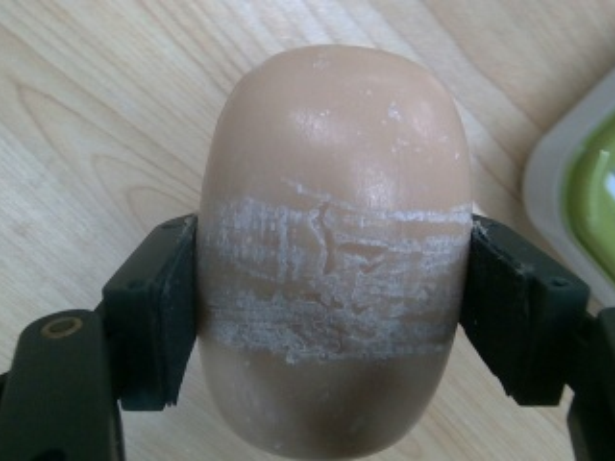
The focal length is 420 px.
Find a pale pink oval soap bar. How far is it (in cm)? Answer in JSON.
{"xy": [333, 235], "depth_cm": 7.3}
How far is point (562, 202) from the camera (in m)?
0.132
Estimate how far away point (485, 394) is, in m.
0.167
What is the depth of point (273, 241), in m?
0.075
